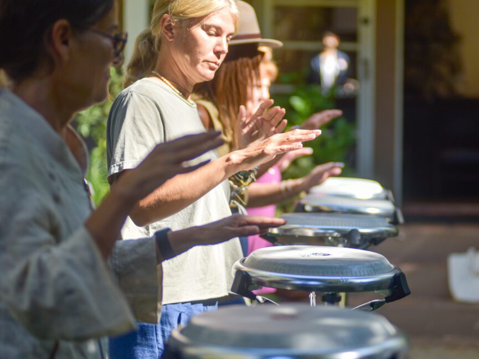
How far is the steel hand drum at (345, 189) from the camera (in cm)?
697.7
